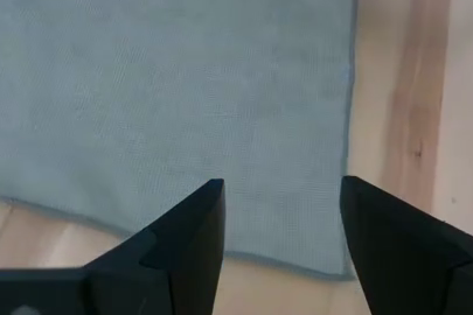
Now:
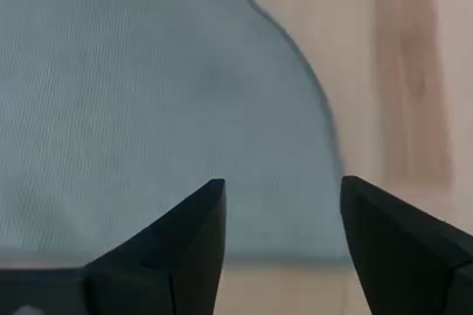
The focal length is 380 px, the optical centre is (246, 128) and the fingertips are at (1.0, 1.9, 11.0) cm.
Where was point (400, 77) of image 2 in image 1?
[404, 140]
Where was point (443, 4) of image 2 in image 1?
[449, 90]
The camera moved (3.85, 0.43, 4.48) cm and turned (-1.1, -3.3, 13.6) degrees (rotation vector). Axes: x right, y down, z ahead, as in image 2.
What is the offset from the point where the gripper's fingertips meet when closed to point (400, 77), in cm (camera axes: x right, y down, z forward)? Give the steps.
Same point in image 1: (404, 140)
Lens distortion: small
Corrected for the turn = (404, 140) rotated by (1.1, 3.3, -13.6) degrees = (428, 92)
Disparity in x = 428 - 400 = 28 px
Pixels from centre = 428 - 246 = 182 px
Depth = (focal length × move right - pixels from centre × move ahead) / disparity = (380 × 3.85 - 182 × 4.48) / 28 = (1463 - 815.36) / 28 = 647.64 / 28 = 23.1 cm
Right of the camera = (x - centre x) × depth / focal length = (400 - 246) × 23.1 / 380 = 9.4 cm
Down from the camera = (y - centre y) × depth / focal length = (77 - 128) × 23.1 / 380 = -3.1 cm
From the fingertips = (right, down, depth) - fingertips = (9.4, -3.1, 23.1) - (1.0, 1.9, 11.0) = (8.4, -5.0, 12.1) cm
Would closing now pinch that exact spot? no
